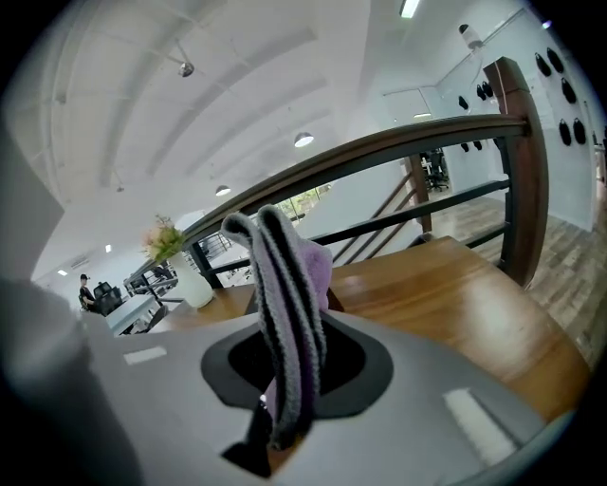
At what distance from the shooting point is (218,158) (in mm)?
4597

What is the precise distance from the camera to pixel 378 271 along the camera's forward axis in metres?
0.294

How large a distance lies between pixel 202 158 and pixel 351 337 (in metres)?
6.223

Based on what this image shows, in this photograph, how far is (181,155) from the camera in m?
3.425

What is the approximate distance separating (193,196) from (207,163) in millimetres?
1465

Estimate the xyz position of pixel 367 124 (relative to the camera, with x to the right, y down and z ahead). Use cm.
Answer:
(152.8, -268.9, 257.7)

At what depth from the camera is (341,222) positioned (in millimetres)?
1980

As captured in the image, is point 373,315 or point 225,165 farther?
point 225,165

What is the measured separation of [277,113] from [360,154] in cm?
501.7

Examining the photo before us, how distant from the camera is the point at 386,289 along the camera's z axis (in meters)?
0.240

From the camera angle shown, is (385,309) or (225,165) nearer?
(385,309)

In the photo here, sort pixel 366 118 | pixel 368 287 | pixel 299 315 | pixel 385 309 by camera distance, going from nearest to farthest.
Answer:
pixel 299 315
pixel 385 309
pixel 368 287
pixel 366 118

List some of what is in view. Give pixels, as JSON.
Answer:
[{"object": "striped cloth", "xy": [285, 286]}]

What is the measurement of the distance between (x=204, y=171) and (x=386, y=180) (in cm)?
634.6

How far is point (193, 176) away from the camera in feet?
15.750

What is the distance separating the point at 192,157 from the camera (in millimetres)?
3800

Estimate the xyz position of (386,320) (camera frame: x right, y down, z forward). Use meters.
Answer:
(0.130, 0.118, 0.185)

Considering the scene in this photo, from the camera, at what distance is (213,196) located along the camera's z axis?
18.426 feet
